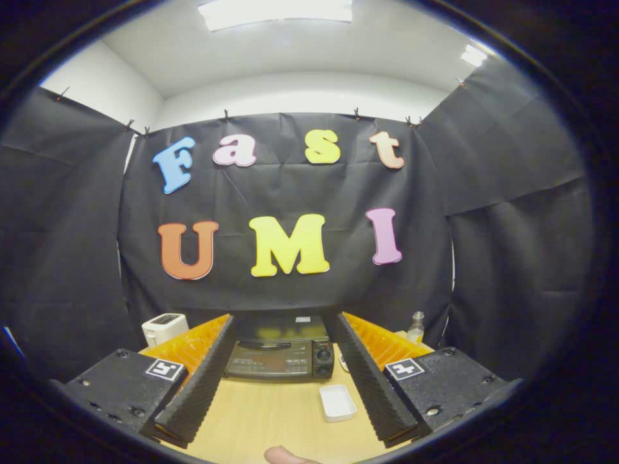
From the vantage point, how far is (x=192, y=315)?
2.562ft

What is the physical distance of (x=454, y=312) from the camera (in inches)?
34.92

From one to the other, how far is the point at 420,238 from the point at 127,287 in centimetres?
155.2

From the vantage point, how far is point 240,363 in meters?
0.518

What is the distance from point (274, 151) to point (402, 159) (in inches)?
29.14

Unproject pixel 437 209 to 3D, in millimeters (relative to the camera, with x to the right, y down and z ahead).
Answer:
(735, -152, 1042)

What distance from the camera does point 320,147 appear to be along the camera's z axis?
3.508 ft

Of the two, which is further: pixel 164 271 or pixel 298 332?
pixel 164 271

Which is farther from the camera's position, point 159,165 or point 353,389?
point 159,165

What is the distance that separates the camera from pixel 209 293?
0.820 m

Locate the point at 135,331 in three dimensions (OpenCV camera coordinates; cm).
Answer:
(-89.5, 59.7, 69.3)

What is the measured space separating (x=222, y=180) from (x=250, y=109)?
70.6cm

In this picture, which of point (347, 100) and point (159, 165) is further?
point (347, 100)

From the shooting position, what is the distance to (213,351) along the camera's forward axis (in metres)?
0.086

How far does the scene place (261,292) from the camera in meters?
0.856

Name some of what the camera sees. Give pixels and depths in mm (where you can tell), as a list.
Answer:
- clear bottle (416, 327)
- small white tray (336, 403)
- black toaster oven (280, 353)
- light wooden worktop (269, 412)
- white toaster (164, 327): 544 mm

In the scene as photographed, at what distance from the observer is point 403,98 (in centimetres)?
133.3

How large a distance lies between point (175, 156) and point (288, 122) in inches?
27.15
